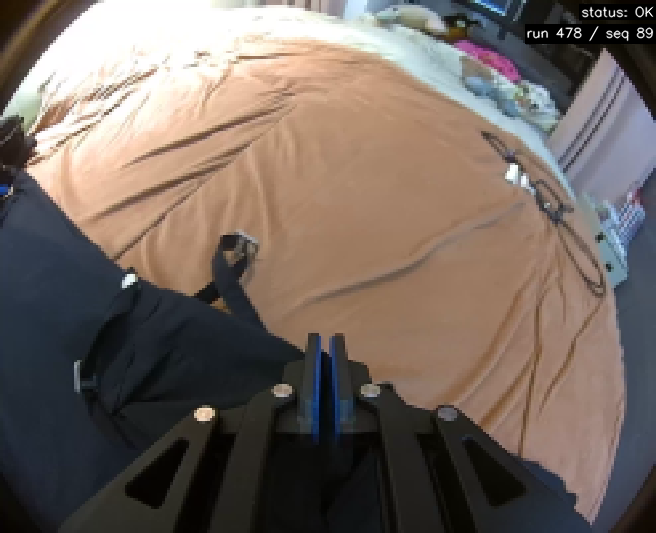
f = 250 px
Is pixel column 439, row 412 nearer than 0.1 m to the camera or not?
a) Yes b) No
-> a)
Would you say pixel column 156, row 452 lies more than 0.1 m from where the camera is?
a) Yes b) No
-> b)
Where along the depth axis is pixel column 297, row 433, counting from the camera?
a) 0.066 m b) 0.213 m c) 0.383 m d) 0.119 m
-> a)
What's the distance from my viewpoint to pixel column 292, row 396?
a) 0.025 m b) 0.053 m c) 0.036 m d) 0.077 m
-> d)
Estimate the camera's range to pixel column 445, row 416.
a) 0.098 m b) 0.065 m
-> b)
